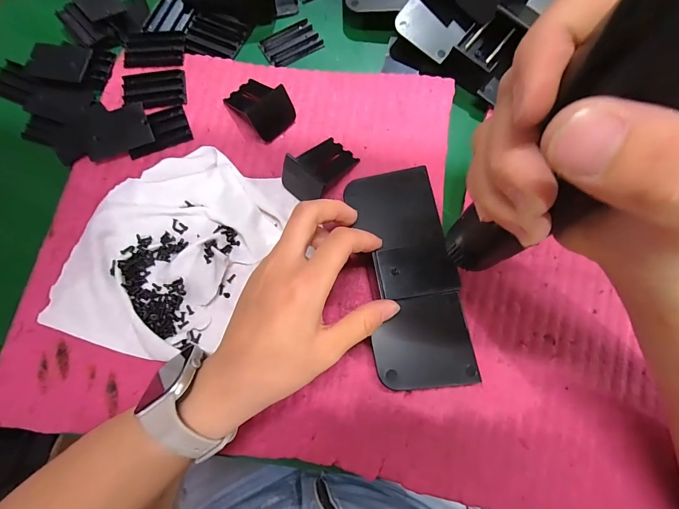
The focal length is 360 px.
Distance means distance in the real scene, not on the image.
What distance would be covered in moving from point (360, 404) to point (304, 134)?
22.6 centimetres

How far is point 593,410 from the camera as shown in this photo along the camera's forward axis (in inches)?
10.11

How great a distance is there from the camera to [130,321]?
0.26 metres

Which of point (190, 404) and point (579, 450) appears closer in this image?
point (190, 404)

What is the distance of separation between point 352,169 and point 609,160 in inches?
9.17

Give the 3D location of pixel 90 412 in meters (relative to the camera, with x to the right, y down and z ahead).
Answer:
(-0.177, 0.112, 0.254)

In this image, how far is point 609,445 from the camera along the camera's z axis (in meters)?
0.25

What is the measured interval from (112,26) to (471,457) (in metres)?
0.47

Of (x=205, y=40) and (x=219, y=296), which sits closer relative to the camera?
(x=219, y=296)

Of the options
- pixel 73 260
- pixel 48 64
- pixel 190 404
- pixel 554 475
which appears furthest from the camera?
pixel 48 64

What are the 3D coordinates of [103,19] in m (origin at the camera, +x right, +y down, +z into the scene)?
(-0.219, -0.218, 0.331)

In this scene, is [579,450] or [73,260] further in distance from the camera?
[73,260]

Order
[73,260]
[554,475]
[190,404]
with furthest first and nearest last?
[73,260] > [554,475] > [190,404]

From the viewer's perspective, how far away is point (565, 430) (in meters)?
0.25

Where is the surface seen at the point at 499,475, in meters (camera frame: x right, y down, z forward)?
(0.110, 0.152, 0.246)

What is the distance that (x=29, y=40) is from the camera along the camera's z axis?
0.33 m

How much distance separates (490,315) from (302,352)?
0.15 meters

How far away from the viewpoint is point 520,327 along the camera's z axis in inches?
10.69

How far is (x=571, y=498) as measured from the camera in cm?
24.3

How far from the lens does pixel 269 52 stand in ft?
1.11

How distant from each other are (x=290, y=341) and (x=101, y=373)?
162 millimetres

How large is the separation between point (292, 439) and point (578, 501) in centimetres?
19.9

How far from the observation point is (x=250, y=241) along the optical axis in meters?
0.28
